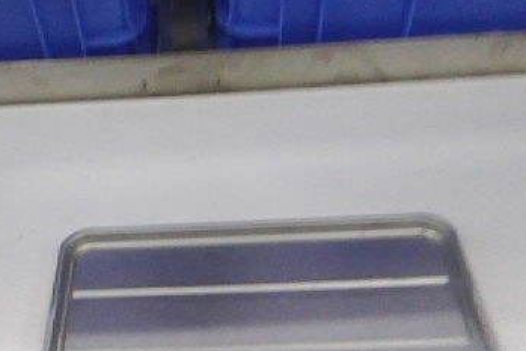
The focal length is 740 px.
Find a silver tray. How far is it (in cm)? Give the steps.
Pixel: (326, 324)
Endpoints: (48, 329), (479, 319)
Size in pixels = sqrt((479 - 48)**2 + (329 - 319)**2) = 431 px
Actual size ~ 23.4 cm
Depth = focal length * actual size / size in pixels = 740 * 23.4 / 431 = 40.2 cm
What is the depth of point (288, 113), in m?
0.55
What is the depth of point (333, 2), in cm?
52.5
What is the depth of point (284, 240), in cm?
45.1
